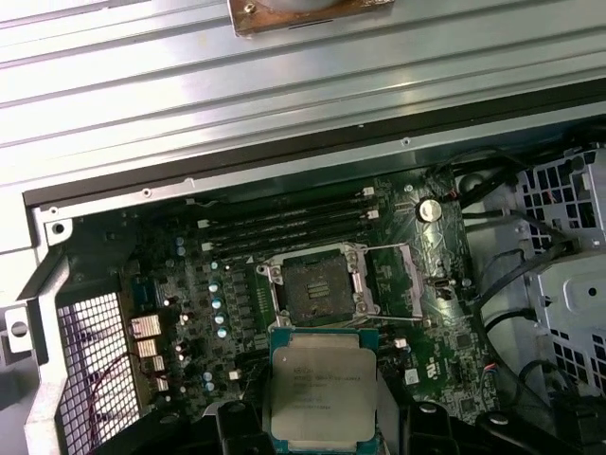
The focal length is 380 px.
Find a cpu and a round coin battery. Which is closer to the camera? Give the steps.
Cpu: pixel (322, 389), depth ≈ 15.3 cm
Round coin battery: pixel (428, 209), depth ≈ 34.1 cm
Comparison: 15.3 < 34.1
Answer: cpu
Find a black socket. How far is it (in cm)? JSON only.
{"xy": [317, 290], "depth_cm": 34.2}
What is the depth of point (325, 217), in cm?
34.3
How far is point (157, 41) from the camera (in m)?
0.369
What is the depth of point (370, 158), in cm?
19.6
